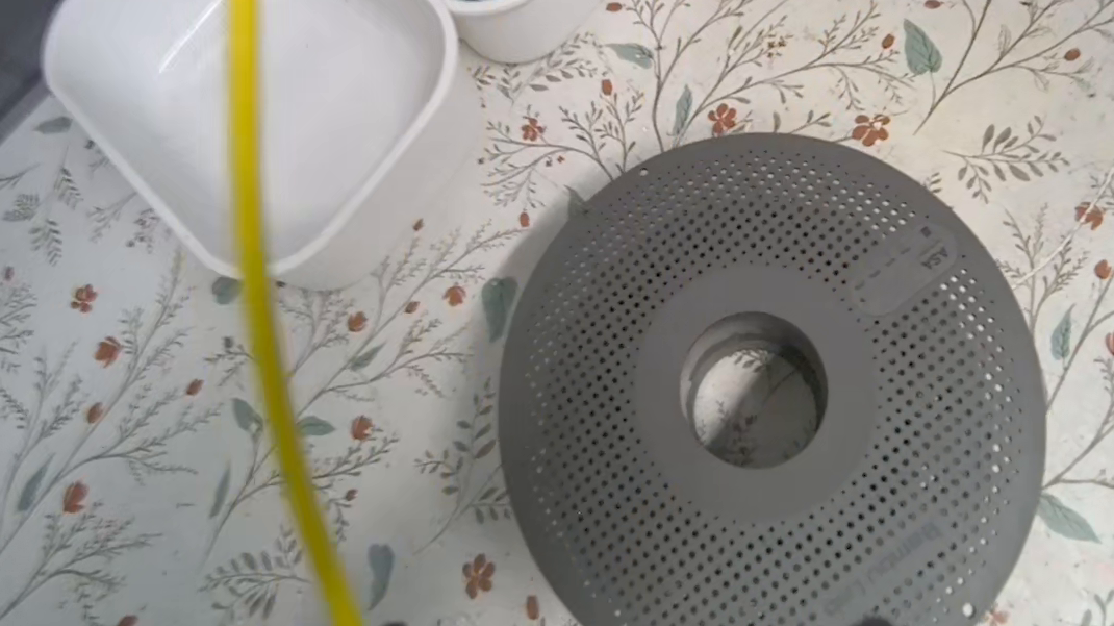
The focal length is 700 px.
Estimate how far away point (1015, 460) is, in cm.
23.8
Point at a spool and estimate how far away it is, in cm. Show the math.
Position in the image: (765, 501)
Edge pixels: (522, 536), (1016, 304)
Apparent size = √((1016 - 522)² + (536 - 304)²) = 546 px
Physical size ≈ 19.7 cm
Depth = focal length · physical size / apparent size = 700 · 19.7 / 546 = 25.3 cm
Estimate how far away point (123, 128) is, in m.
0.40
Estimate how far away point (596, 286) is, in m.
0.29
